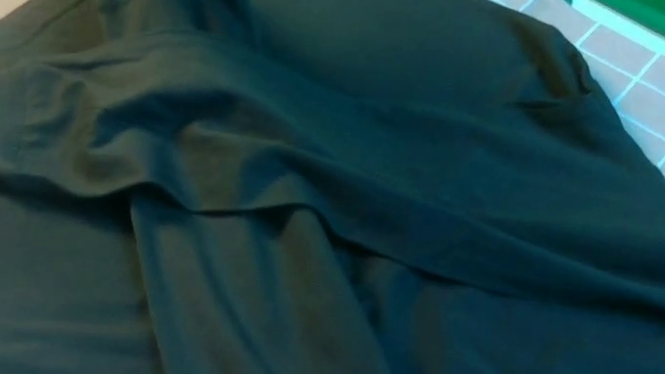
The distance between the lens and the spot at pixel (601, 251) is 53.8 centimeters.
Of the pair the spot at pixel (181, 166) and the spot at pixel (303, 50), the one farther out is the spot at pixel (303, 50).
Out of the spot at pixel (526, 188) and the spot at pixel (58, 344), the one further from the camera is the spot at pixel (526, 188).
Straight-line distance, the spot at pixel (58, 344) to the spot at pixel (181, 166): 13.8 centimeters.
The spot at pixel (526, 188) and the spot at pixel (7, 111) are 33.5 centimeters apart.
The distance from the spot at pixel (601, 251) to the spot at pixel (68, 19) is 38.9 centimeters.
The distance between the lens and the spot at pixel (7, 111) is 56.1 centimeters.
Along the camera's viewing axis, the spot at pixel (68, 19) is 62.5 centimeters out.
